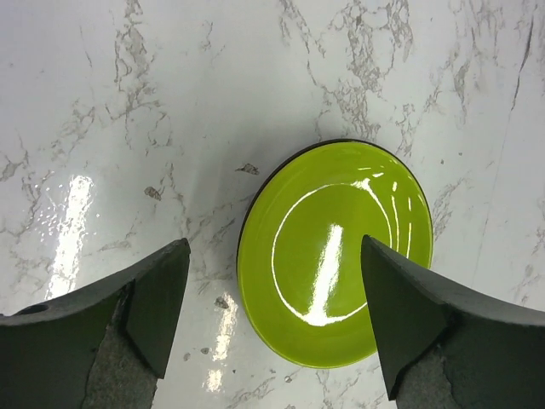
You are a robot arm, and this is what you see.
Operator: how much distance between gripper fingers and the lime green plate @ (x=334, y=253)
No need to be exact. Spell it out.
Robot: One hundred six millimetres.
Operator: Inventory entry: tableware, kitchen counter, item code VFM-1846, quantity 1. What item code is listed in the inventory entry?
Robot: The item code listed is VFM-1846.
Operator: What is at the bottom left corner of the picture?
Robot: A dark gripper finger
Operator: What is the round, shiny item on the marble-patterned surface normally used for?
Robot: It is normally used for serving or holding food.
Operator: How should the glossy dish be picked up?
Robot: Gently, by its rim
